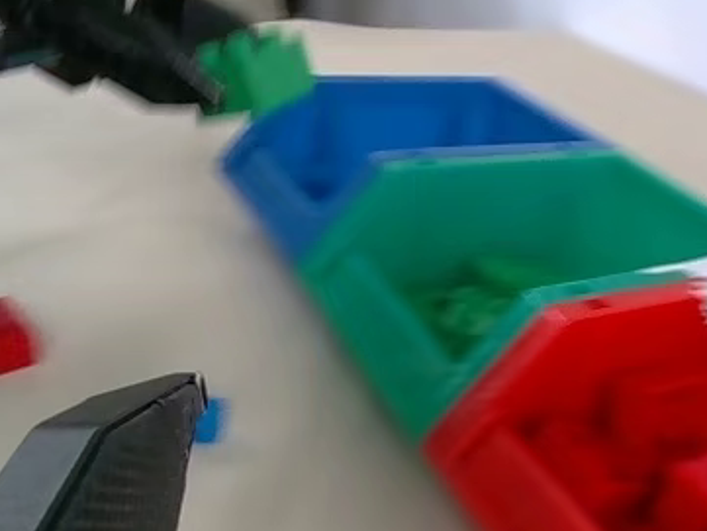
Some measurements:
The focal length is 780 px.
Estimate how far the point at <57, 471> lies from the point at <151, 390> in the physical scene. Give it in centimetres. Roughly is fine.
2 cm

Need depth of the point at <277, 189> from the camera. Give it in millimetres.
384 mm

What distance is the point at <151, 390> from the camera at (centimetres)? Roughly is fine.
9 cm

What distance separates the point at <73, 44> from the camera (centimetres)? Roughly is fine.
32 cm

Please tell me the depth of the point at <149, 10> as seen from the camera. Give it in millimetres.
352 mm

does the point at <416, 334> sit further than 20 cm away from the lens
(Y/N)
Y

